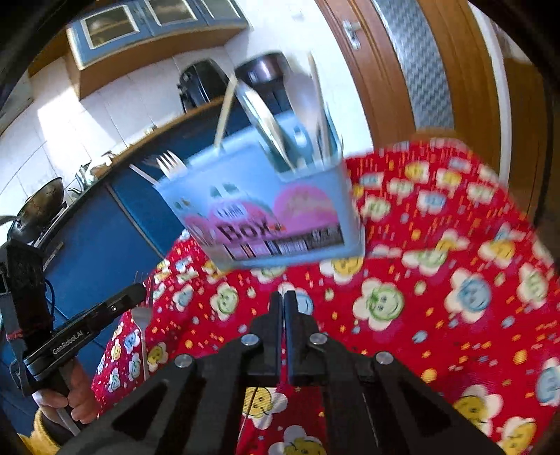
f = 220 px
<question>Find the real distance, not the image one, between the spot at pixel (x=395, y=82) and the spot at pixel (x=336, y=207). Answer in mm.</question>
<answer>approximately 1198 mm</answer>
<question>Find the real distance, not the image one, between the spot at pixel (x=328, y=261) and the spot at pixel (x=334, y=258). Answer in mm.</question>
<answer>approximately 7 mm</answer>
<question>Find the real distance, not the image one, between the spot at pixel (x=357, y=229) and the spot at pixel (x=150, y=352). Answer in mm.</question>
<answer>approximately 272 mm</answer>
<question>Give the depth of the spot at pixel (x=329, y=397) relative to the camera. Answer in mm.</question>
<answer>approximately 50 mm</answer>
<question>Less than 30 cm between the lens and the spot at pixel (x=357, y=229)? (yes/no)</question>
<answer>yes</answer>
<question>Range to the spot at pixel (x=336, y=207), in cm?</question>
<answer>approximately 16.4 cm</answer>
